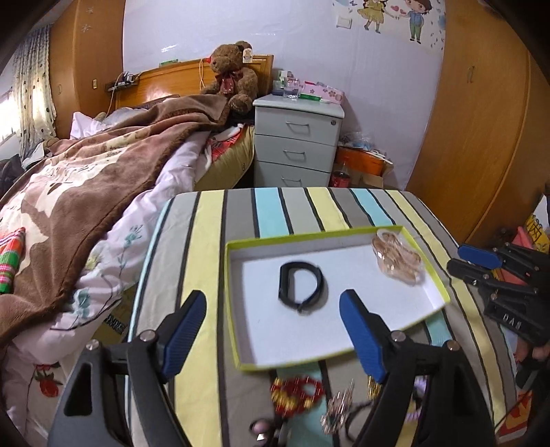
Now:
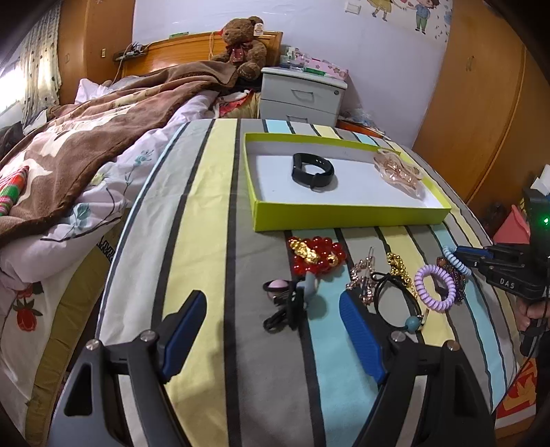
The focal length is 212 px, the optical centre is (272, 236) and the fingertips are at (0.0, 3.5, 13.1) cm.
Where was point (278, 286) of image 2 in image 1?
[261, 429]
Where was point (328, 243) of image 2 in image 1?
[308, 381]
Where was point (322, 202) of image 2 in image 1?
[309, 329]
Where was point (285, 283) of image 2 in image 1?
[267, 425]
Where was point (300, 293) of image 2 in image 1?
[276, 440]
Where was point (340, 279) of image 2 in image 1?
[317, 411]
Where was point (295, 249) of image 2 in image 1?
[276, 400]
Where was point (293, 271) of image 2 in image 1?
[275, 412]
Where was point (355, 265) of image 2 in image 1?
[332, 396]
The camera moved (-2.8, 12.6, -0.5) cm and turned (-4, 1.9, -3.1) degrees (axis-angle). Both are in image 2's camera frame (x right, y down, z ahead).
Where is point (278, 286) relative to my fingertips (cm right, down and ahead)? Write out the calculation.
Same point in image 1: (261, 429)
Lens distortion: too large to triangulate
Depth by eye ≈ 14.1 cm
Right of the camera = (x − centre x) × depth ÷ focal length = (278 − 272) × 14.1 ÷ 212 = 0.4 cm
Down from the camera = (y − centre y) × depth ÷ focal length = (286 − 236) × 14.1 ÷ 212 = 3.3 cm
Offset = (right, down, depth) − fingertips = (0.4, 3.3, 14.1) − (0.0, 3.5, 13.1) = (0.4, -0.2, 1.0) cm
Would the fingertips close on that exact spot? maybe
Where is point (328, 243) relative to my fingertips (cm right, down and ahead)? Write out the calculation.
Same point in image 1: (308, 381)
Lens distortion: too large to triangulate
Depth by eye ≈ 18.4 cm
Right of the camera = (x − centre x) × depth ÷ focal length = (328 − 272) × 18.4 ÷ 212 = 4.9 cm
Down from the camera = (y − centre y) × depth ÷ focal length = (243 − 236) × 18.4 ÷ 212 = 0.6 cm
Offset = (right, down, depth) − fingertips = (4.9, 0.6, 18.4) − (0.0, 3.5, 13.1) = (4.9, -2.9, 5.3) cm
Would the fingertips close on that exact spot? no
